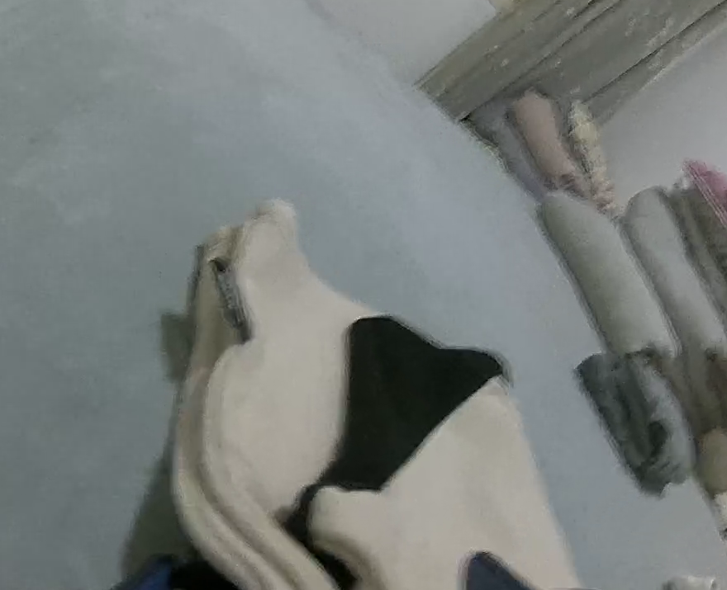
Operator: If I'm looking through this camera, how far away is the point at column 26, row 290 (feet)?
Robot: 0.6 ft
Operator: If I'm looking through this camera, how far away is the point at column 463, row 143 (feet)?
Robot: 4.3 ft
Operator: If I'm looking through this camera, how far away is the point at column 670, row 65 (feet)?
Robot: 8.2 ft
